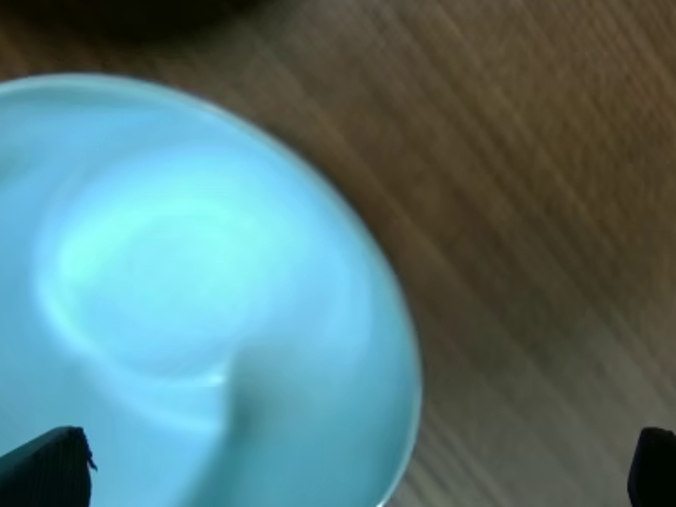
1. What distance separates the spot at column 244, row 30 from the camera (cm)? Leave out the unit.
13.4
2. I want the one farther from the camera, the spot at column 427, row 222 or the spot at column 227, row 401.
spot at column 227, row 401
3. I'd like the distance from the camera to the spot at column 33, row 135. Report lengths in cm. Leave out the unit.
12.7
